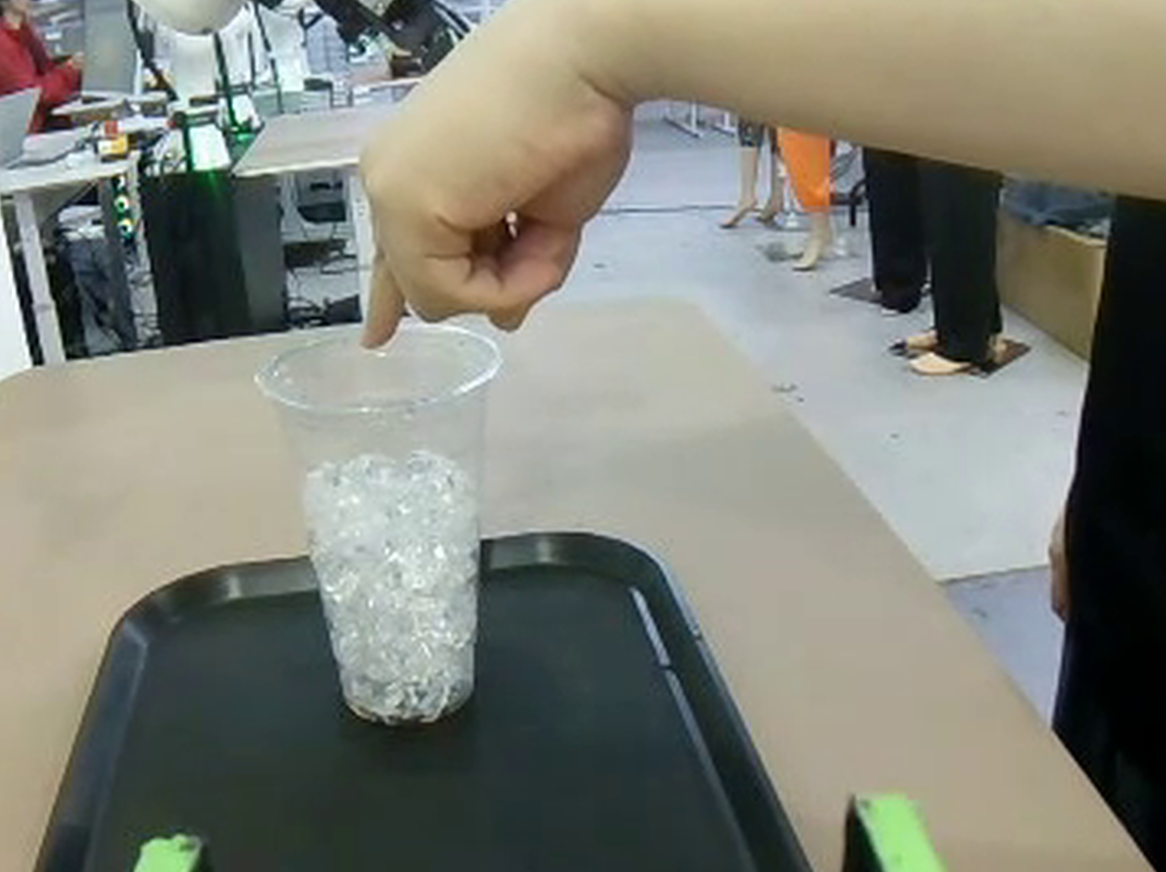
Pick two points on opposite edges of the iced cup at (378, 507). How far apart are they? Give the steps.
Physical size: about 14.4 cm
Edge pixels: (378, 351), (378, 720)
Apparent size = 720 - 351 = 369 px
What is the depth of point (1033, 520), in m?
2.288
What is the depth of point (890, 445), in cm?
269.7
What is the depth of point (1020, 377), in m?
2.976
